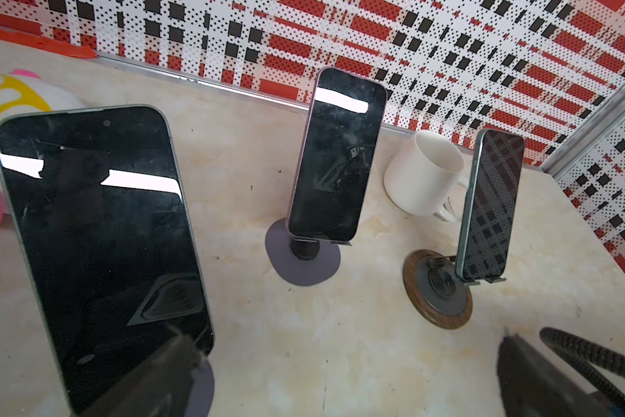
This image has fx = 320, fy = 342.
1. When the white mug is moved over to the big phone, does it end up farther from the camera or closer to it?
closer
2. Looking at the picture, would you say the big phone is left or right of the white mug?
left
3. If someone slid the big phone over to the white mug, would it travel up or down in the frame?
up
